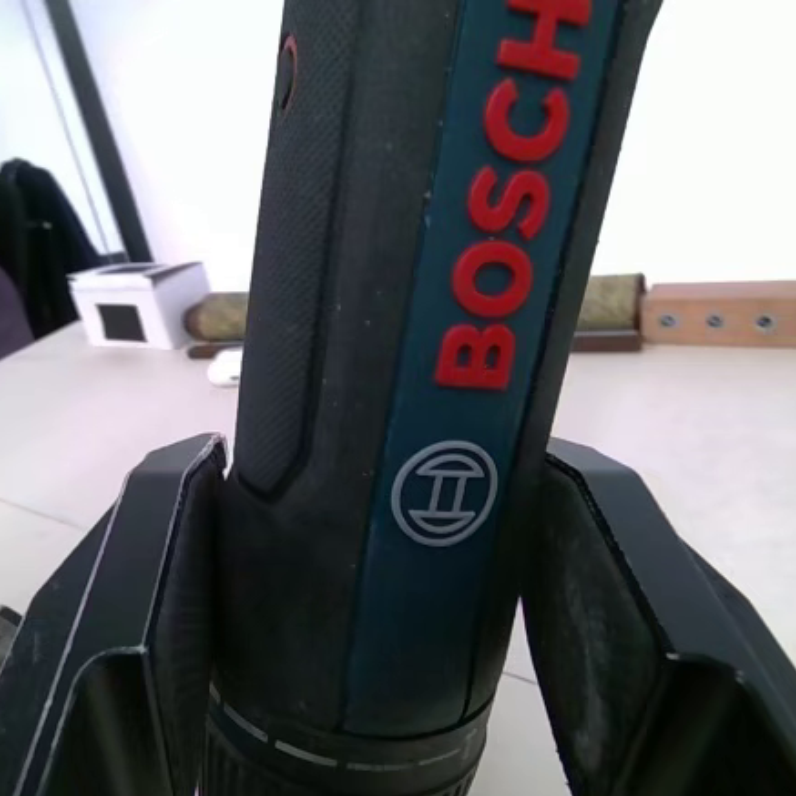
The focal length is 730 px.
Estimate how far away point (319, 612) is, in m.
0.076
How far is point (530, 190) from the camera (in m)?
0.063
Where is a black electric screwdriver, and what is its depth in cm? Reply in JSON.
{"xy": [445, 135], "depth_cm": 6.0}
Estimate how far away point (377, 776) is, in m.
0.082
